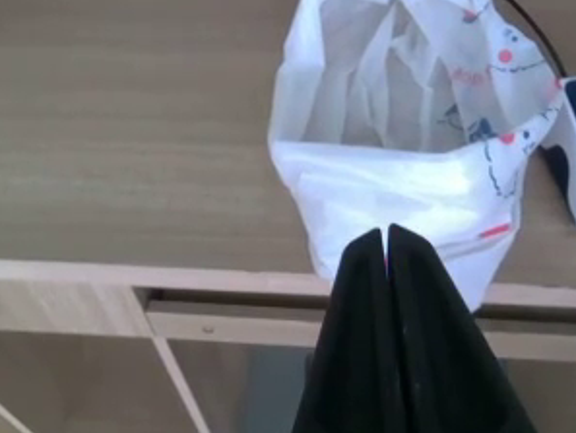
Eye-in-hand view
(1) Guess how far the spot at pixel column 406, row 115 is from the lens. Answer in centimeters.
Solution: ~50.0 cm.
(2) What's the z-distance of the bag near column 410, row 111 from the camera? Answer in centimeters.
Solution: ~50.4 cm.
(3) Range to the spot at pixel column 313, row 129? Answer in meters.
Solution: ~0.480 m.
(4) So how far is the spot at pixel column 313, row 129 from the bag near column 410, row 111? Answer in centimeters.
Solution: ~8.2 cm.
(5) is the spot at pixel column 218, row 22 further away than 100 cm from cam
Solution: No.
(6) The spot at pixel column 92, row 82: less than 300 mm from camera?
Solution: No.
